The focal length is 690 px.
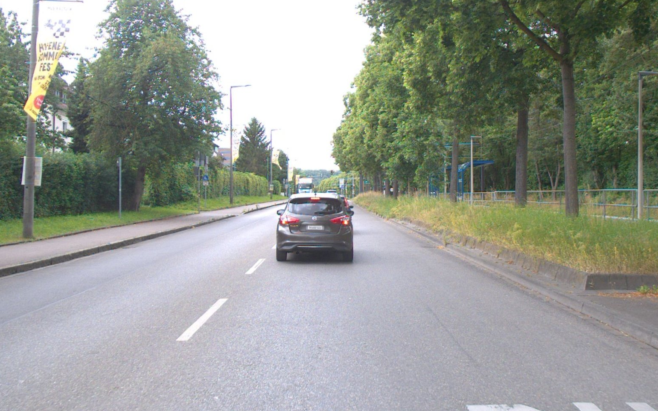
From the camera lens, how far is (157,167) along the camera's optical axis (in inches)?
1697

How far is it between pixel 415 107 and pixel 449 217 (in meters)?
4.64

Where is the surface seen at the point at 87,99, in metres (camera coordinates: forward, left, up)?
(39.81, 13.85, 5.81)

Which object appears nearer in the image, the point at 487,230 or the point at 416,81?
the point at 487,230

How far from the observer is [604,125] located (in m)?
44.6

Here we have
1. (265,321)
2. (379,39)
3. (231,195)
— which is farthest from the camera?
(231,195)

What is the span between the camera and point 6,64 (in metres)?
30.5

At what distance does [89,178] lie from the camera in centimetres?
3470

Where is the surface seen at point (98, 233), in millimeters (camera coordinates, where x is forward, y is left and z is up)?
(25692, 8501, -988)

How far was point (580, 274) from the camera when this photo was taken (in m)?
10.8

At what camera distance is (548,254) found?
12.3 metres

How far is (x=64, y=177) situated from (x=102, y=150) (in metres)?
8.59

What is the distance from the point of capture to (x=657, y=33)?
11.8m

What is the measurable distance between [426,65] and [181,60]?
16.4 metres

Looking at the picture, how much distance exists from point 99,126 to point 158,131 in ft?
9.85

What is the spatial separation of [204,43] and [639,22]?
2865 cm

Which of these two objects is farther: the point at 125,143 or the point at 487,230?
the point at 125,143

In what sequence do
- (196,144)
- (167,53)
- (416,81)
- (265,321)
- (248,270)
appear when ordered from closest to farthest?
(265,321) < (248,270) < (416,81) < (167,53) < (196,144)

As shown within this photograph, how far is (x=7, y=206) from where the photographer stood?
89.2ft

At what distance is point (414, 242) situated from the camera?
22.5 m

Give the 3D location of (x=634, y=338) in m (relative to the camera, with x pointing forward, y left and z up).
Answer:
(7.59, -3.39, -1.41)

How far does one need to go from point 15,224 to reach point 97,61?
15.9 m
